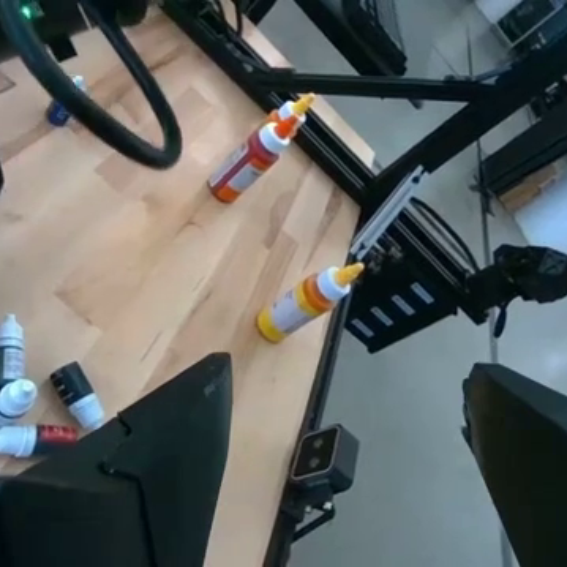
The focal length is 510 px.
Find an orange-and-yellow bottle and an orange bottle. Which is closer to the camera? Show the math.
Orange-and-yellow bottle: pixel (315, 294), depth ≈ 43.8 cm
Orange bottle: pixel (248, 163), depth ≈ 48.9 cm
Compare the depths: 43.8 < 48.9
Answer: orange-and-yellow bottle
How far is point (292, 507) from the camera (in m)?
0.402
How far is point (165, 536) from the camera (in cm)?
6.6
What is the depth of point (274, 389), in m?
0.459
